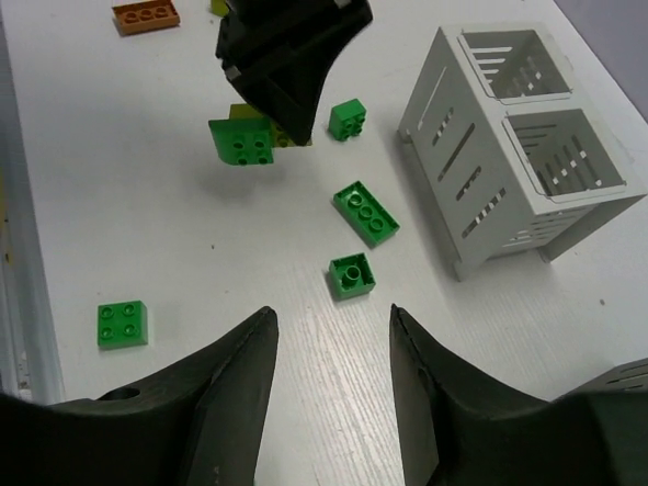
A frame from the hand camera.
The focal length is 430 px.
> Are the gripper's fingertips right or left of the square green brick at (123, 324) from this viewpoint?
right
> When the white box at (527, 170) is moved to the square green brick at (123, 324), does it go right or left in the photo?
left
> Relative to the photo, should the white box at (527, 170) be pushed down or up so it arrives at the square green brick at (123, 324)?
down
